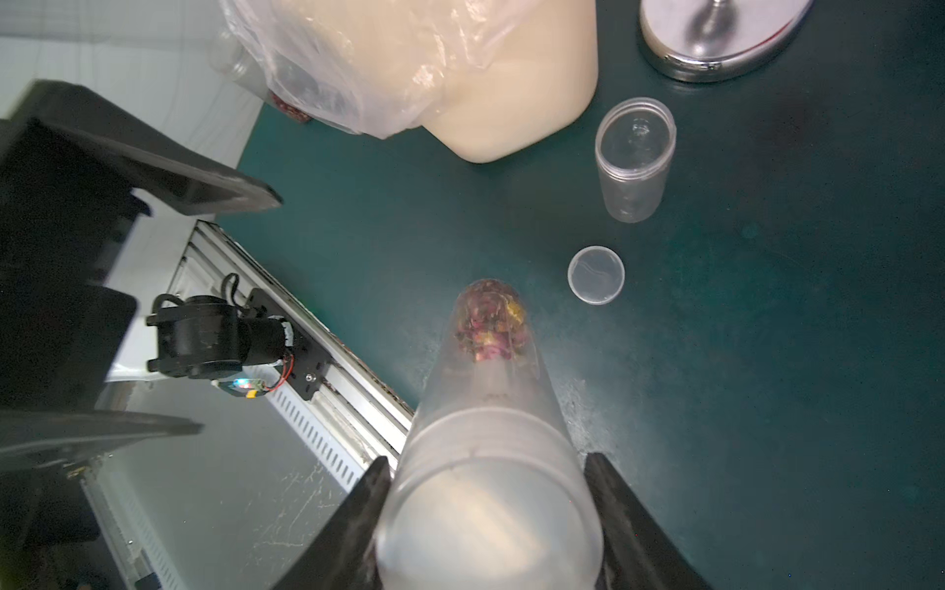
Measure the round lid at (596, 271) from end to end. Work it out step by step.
True size ~ 5.7 cm
Opposite edges: (596, 246), (596, 304)
Apparent size = 304 - 246 = 58 px
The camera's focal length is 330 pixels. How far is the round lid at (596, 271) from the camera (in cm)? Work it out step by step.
Depth = focal length * true size / apparent size = 330 * 5.7 / 58 = 32.4 cm
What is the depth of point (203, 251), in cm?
60.1
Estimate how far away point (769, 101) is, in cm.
30.6
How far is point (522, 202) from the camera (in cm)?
38.7
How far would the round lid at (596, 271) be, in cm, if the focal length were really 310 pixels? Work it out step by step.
Depth = focal length * true size / apparent size = 310 * 5.7 / 58 = 30.5 cm
